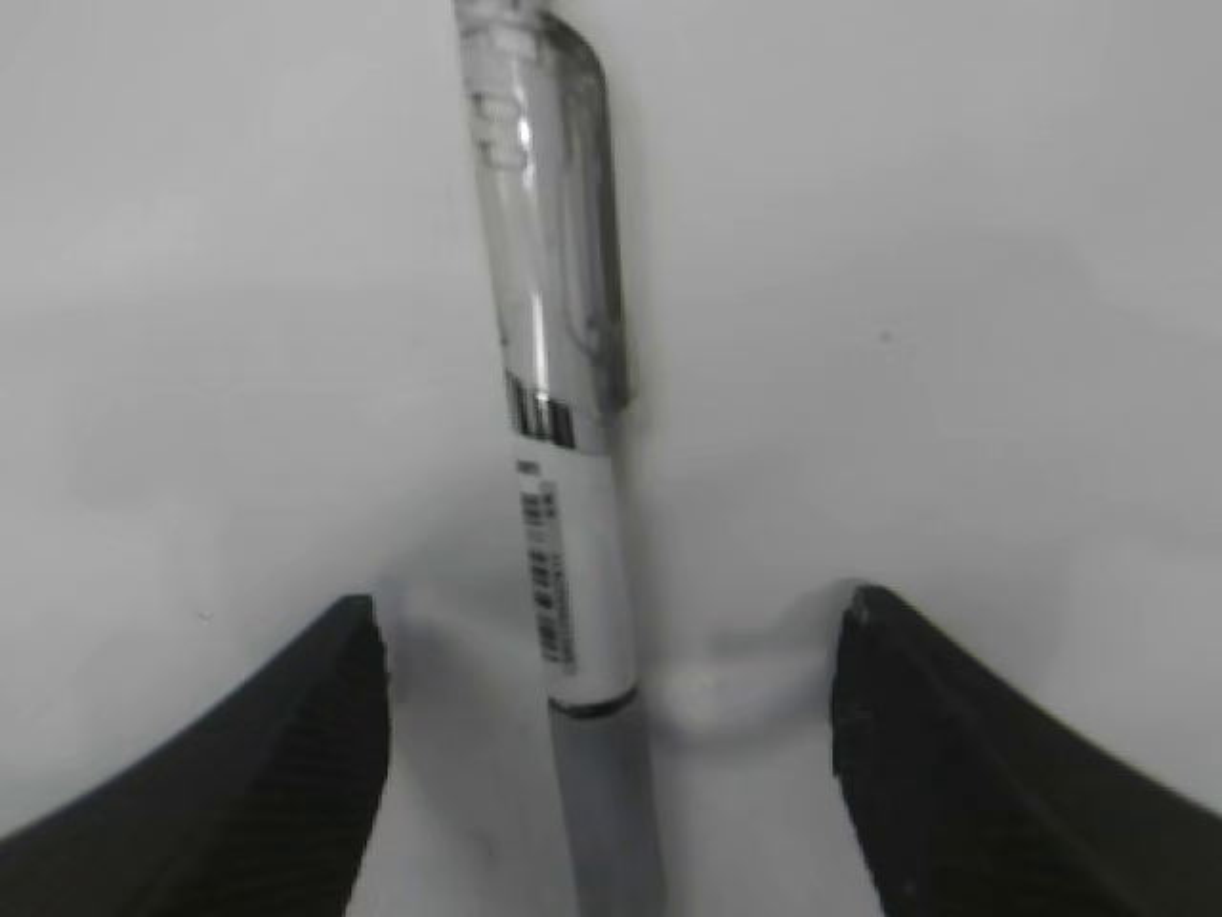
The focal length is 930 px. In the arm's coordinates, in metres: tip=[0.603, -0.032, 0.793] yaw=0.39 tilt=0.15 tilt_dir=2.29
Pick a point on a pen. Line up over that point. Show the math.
Pen: at (564, 480)
Going straight down, the gripper lands at: (606, 619)
Gap right in the image ≈ -0.004 m
Gap up in the image ≈ 0.021 m
Image right, in the arm's axes = (cos(yaw), sin(yaw)) = (cos(0.39), sin(0.39)) = (0.925, 0.380)
Image up, in the arm's axes = (-sin(yaw), cos(yaw)) = (-0.380, 0.925)
Move = gap right × image right + gap up × image up = -0.004 × (0.925, 0.380) + 0.021 × (-0.380, 0.925) = (-0.012, 0.018) m
New position = tip + move = (0.603, -0.032) + (-0.012, 0.018) = (0.591, -0.014) m
Distance to move = √((-0.012)² + 0.018²) = 0.022 m
Lined up to begin with (within 0.02 m)? 0.022 ≥ 0.02, so no
